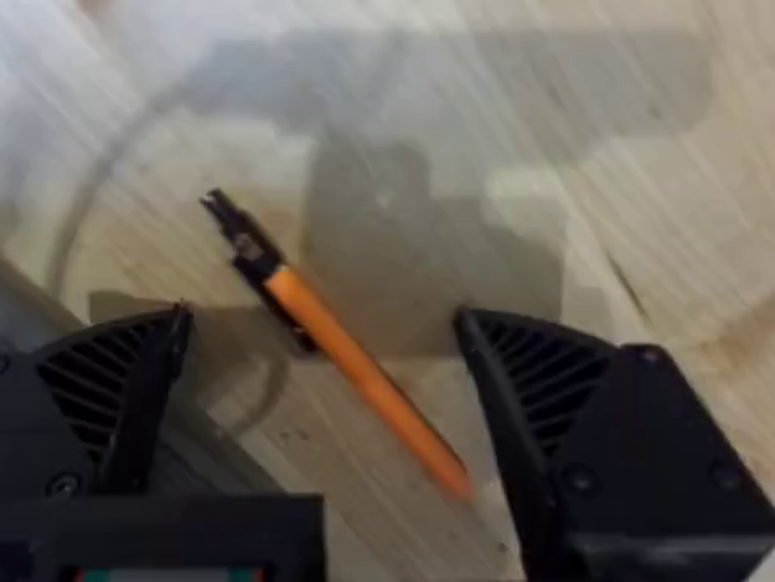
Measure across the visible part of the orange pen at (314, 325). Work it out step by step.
Actual size: about 15.1 cm
Endpoints: (203, 197), (465, 499)
Size in pixels = sqrt((465 - 203)^2 + (499 - 197)^2) = 400 px
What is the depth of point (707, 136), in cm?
19.0
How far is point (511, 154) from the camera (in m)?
0.193
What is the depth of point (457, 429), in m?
0.223
